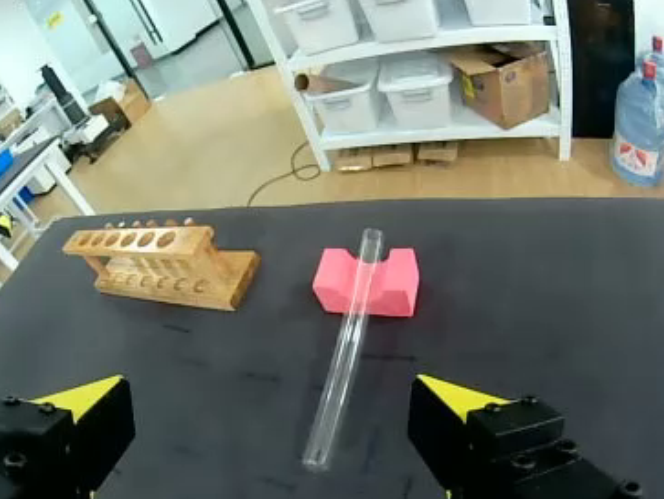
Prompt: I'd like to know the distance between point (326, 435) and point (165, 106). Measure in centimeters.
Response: 404.4

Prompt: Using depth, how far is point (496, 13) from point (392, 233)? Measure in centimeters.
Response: 121.2

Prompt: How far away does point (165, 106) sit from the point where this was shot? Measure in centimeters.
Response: 355.1

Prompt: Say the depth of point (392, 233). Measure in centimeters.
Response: 38.5

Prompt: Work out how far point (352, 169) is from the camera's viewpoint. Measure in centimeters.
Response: 178.9

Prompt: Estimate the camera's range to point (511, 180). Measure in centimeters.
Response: 145.3

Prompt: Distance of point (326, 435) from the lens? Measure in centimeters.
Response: 25.8

